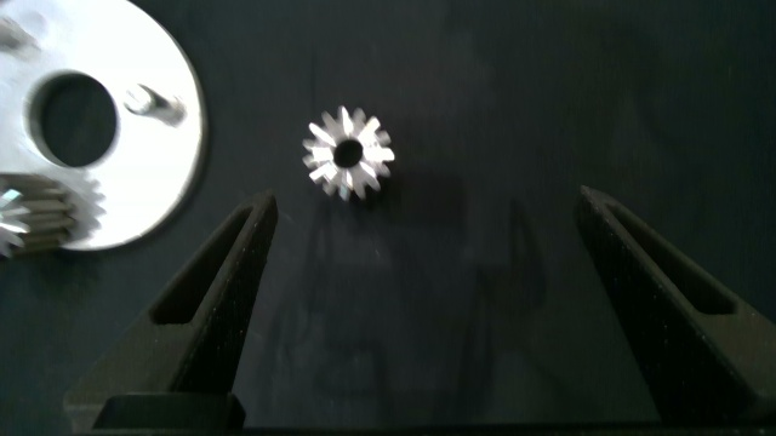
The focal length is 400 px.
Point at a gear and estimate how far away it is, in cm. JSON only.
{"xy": [348, 156], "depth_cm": 18.8}
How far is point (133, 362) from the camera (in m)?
0.068
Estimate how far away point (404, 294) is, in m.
0.215
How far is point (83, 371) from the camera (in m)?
0.228
